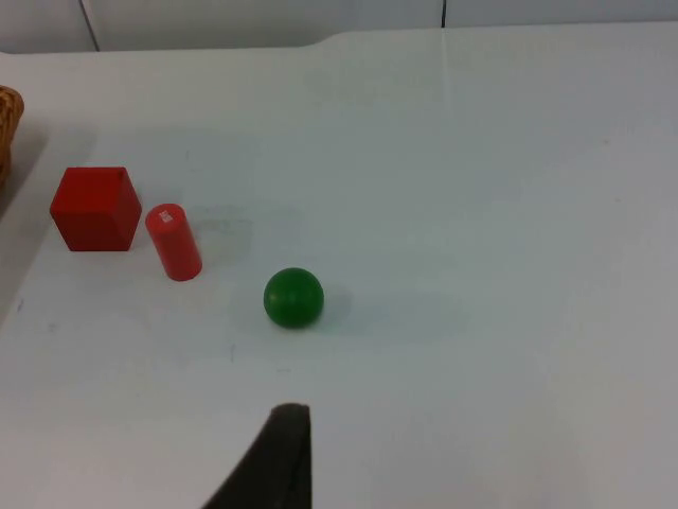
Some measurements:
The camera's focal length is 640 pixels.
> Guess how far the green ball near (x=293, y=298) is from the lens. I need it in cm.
about 44.8 centimetres
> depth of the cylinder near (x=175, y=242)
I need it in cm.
about 47.1 centimetres
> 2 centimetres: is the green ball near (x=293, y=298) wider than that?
yes
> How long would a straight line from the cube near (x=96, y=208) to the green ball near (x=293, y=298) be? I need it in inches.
about 6.7 inches
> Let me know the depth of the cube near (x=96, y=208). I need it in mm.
about 492 millimetres
